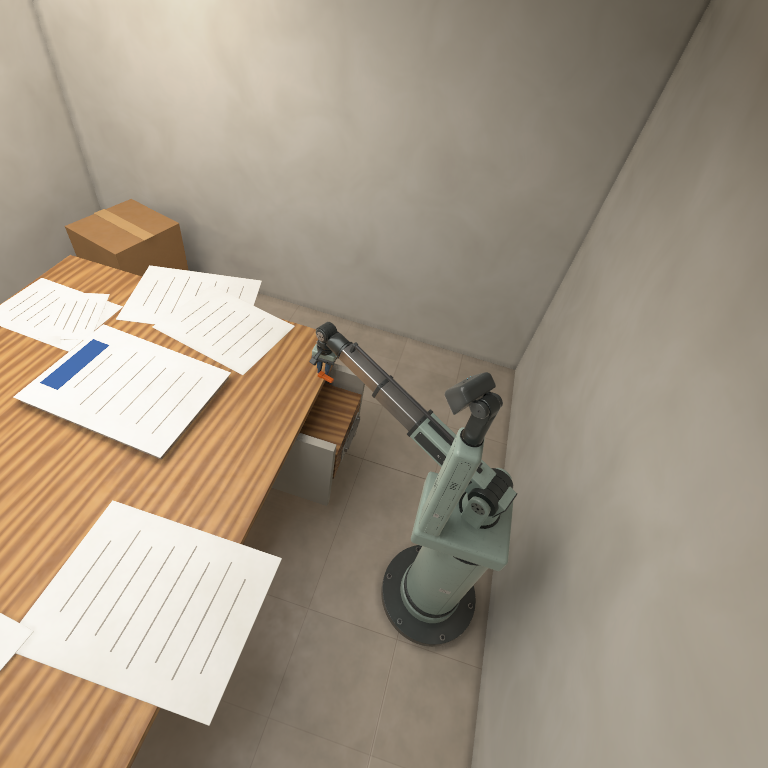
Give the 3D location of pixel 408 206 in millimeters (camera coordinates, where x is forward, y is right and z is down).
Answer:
(2864, 152, -1100)

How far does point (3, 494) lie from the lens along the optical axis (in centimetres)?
164.5

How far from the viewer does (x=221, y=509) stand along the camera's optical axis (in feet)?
5.664

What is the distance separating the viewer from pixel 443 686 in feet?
6.915

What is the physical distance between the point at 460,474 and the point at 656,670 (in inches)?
24.21

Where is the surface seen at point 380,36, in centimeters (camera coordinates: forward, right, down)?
(228.4, -1.7, -171.8)

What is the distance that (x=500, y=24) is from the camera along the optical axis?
2.128 metres

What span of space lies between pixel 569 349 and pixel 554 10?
1521mm

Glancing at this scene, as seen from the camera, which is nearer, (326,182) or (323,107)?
(323,107)

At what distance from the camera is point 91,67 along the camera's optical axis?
2781 mm

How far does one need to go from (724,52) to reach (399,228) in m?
1.756

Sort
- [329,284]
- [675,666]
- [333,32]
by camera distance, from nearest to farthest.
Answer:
[675,666], [333,32], [329,284]

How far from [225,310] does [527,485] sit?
1.804m

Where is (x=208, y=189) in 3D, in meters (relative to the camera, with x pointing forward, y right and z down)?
(3.160, -1.201, -1.331)

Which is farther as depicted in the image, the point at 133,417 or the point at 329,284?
the point at 329,284

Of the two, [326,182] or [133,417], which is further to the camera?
[326,182]

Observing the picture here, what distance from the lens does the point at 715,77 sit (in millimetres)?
1629

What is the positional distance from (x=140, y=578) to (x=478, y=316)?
257.1 centimetres

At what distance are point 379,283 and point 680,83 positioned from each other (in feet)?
6.439

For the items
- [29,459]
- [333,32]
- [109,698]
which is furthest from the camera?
[333,32]

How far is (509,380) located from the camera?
11.413 feet

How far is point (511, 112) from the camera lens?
2.363 meters

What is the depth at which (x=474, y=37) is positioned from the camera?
7.177 feet
